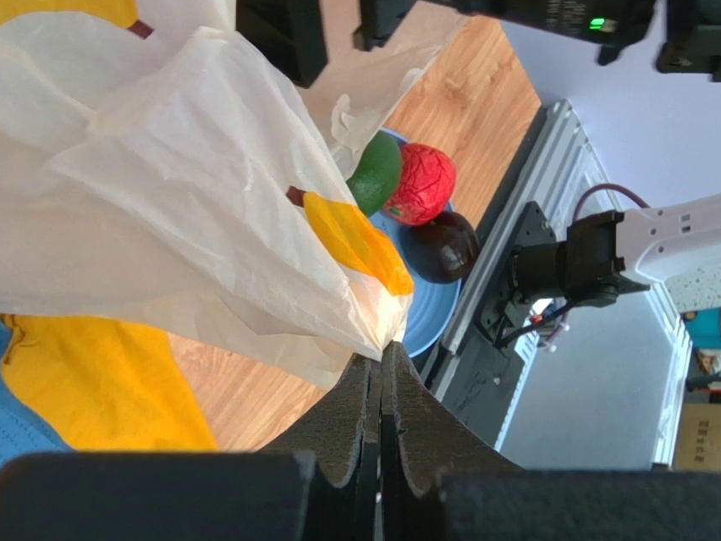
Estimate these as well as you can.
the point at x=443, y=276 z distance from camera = 48.6 cm
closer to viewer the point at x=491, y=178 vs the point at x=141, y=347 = the point at x=141, y=347
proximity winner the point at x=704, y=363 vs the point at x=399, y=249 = the point at x=399, y=249
